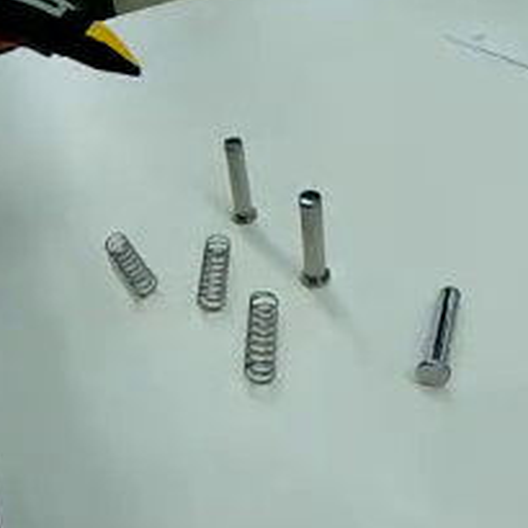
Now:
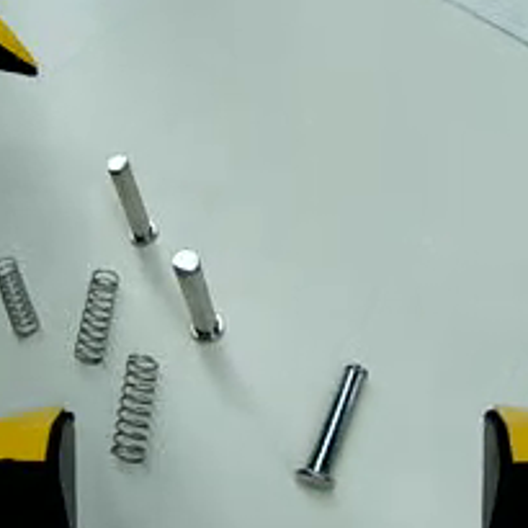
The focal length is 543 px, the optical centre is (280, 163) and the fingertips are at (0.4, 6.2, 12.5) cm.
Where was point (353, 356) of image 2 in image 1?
[446, 282]
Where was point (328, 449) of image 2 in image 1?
[438, 348]
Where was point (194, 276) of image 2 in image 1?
[312, 213]
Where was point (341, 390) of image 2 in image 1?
[442, 306]
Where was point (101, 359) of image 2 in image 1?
[221, 307]
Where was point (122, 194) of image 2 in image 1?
[231, 169]
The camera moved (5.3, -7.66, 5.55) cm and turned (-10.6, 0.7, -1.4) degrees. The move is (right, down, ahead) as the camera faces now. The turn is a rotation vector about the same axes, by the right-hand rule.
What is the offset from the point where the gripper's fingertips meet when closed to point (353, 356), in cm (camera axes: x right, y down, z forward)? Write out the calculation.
Same point in image 1: (446, 282)
Lens distortion: small
Without the rotation = (446, 282) rotated by (10.6, -0.7, 1.4) degrees = (433, 183)
Disparity in y = 183 - 356 = -173 px
Pixels from centre = 183 - 163 = 20 px
Depth = (focal length × move down - pixels from centre × move ahead) / disparity = (543 × (-7.66) - 20 × 5.55) / (-173) = (-4159.38 - 111) / (-173) = -4270.38 / (-173) = 24.7 cm
Right of the camera ≈ 3.5 cm
Down from the camera ≈ 9.2 cm
From the fingertips = (right, down, depth) - fingertips = (3.5, 9.2, 24.7) - (0.4, 6.2, 12.5) = (3.1, 3.0, 12.2) cm
If I closed now, would that point be between the fingertips? no
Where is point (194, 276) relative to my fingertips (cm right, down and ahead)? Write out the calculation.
Same point in image 1: (312, 213)
Lens distortion: small
Without the rotation = (312, 213) rotated by (10.6, -0.7, 1.4) degrees = (305, 113)
Disparity in y = 113 - 276 = -163 px
Pixels from centre = 113 - 163 = -50 px
Depth = (focal length × move down - pixels from centre × move ahead) / disparity = (543 × (-7.66) - (-50) × 5.55) / (-163) = (-4159.38 - (-277.5)) / (-163) = -3881.88 / (-163) = 23.8 cm
Right of the camera ≈ -3.9 cm
Down from the camera ≈ 5.1 cm
From the fingertips = (right, down, depth) - fingertips = (-3.9, 5.1, 23.8) - (0.4, 6.2, 12.5) = (-4.3, -1.1, 11.3) cm
If I closed now, would that point be between the fingertips? no
